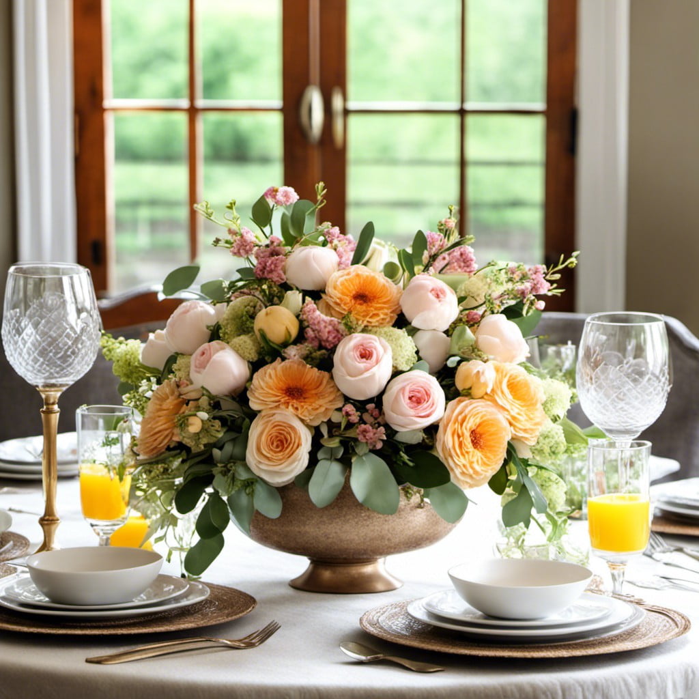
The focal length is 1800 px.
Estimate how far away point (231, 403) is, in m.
2.178
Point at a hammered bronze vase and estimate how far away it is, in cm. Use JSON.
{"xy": [347, 539], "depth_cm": 218.8}
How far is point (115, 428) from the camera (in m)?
2.494
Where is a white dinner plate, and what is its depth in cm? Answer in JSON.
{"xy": [542, 635], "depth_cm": 194.0}
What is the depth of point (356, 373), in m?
2.096
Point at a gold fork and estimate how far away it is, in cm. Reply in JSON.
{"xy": [187, 645], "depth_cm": 197.6}
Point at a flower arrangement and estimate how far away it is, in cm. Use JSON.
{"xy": [340, 375], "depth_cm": 210.7}
